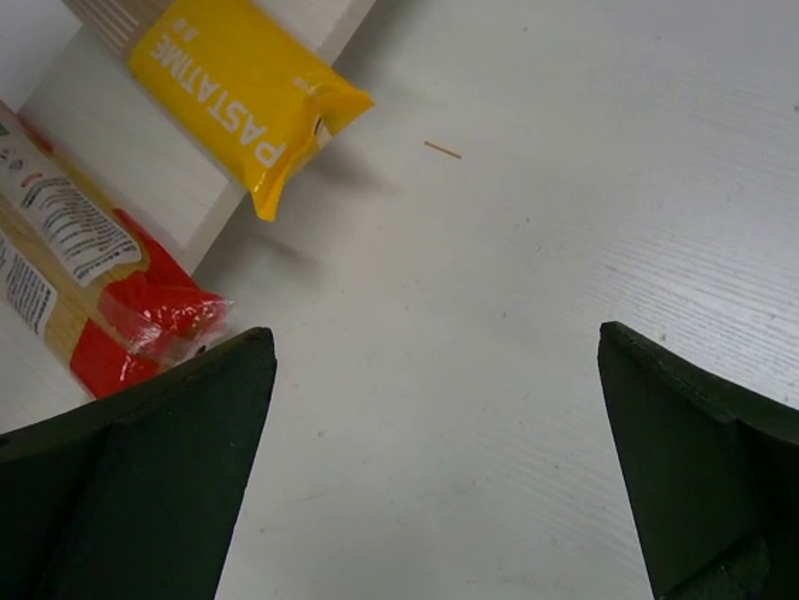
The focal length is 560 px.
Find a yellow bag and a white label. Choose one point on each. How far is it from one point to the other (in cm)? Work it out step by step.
Yellow bag: pixel (249, 91), depth: about 29.0 cm
White label: pixel (77, 231), depth: about 29.2 cm
Gap across the image: about 11.8 cm
Depth gap = 29.2 - 29.0 = 0.2 cm
Total distance = sqrt(gap across the image^2 + depth gap^2) = sqrt(11.8^2 + 0.2^2) = 11.8 cm
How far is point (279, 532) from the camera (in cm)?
32.5
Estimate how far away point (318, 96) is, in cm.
28.2
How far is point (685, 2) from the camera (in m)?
0.35
